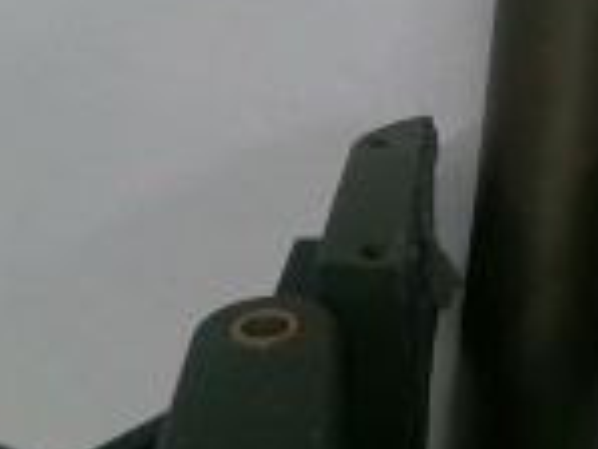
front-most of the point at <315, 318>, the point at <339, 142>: the point at <315, 318>
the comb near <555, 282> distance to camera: 8.6 centimetres
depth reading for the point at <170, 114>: 12.2 centimetres
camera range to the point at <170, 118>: 12.2 centimetres
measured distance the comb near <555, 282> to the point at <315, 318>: 2.9 centimetres
